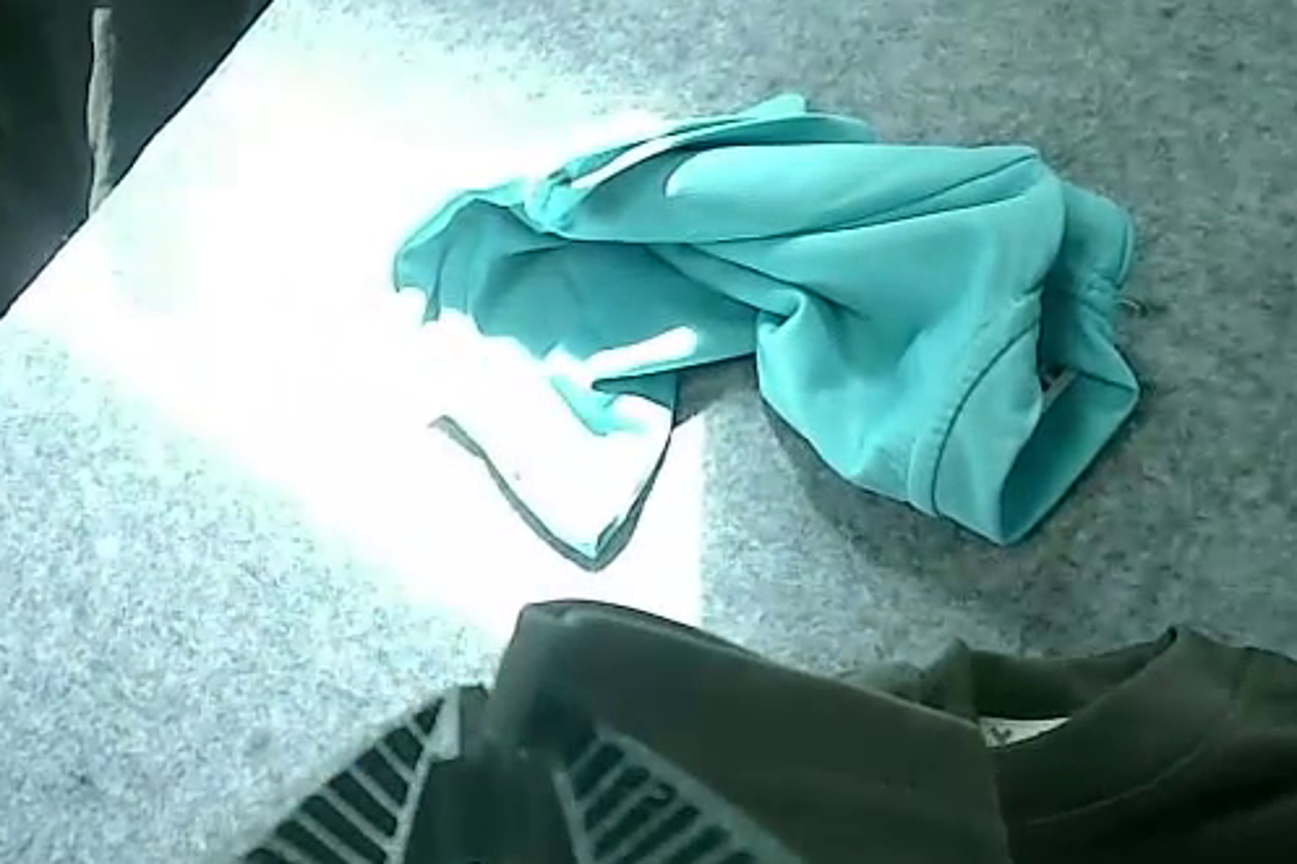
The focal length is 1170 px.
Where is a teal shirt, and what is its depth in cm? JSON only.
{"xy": [922, 298], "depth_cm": 30.8}
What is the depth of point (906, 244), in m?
0.303
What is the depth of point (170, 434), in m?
0.411
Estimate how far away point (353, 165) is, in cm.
43.9
